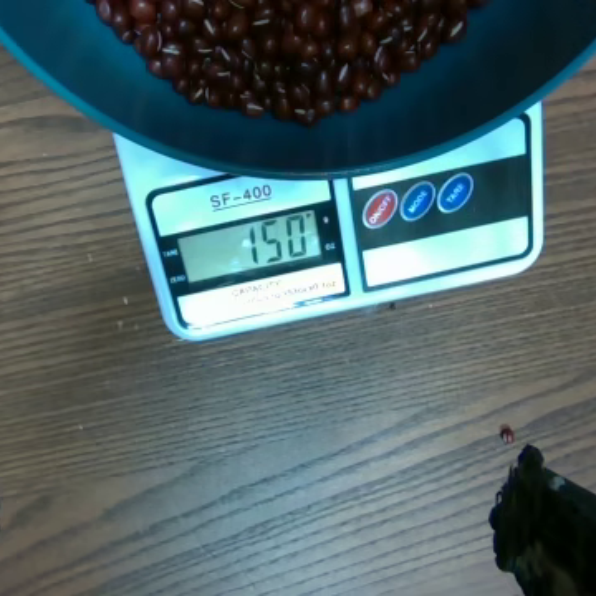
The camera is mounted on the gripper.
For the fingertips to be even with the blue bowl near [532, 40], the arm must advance 77 mm.
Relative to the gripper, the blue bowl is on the right.
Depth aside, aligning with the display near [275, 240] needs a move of 7 mm to the right and 2 mm up.
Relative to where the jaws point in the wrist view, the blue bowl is 72 mm up.
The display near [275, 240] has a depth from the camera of 205 mm.
